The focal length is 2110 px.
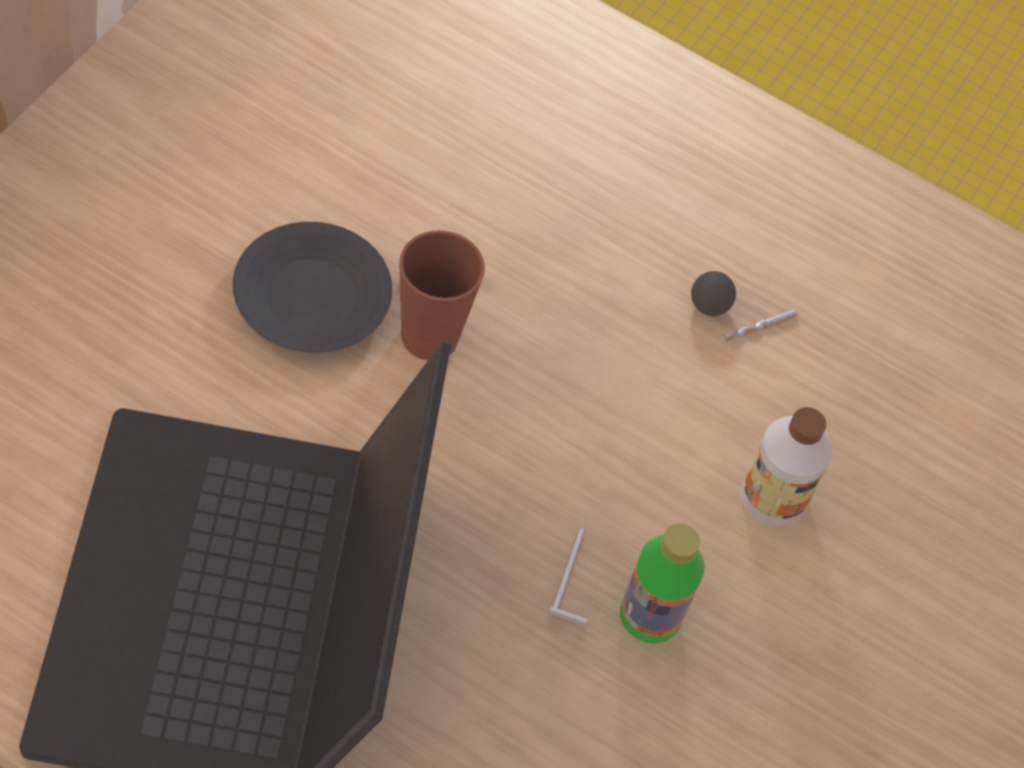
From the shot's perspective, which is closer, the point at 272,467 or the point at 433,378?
the point at 433,378

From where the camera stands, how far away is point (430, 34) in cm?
214.6

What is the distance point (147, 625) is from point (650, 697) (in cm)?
42.5

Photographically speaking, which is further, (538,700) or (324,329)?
(324,329)

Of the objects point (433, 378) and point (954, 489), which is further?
point (954, 489)

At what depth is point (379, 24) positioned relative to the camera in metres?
2.15

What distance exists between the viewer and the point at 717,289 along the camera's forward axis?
1.97 meters

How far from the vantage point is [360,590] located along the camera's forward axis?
168.4 centimetres

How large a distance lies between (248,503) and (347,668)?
9.34 inches

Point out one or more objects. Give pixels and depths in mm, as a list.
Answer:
- laptop [234,594]: 1772 mm
- bottle [787,468]: 1812 mm

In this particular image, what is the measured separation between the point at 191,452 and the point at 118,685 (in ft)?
0.74

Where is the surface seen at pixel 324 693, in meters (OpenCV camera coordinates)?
(-0.149, 0.247, 1.685)

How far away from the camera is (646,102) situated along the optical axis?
84.04 inches

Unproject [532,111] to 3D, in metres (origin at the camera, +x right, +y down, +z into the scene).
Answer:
(0.020, -0.272, 2.109)

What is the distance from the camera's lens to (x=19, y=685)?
5.639ft

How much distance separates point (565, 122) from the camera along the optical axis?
2107 mm

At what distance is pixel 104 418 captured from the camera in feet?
6.11

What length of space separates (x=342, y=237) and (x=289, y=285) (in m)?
0.07
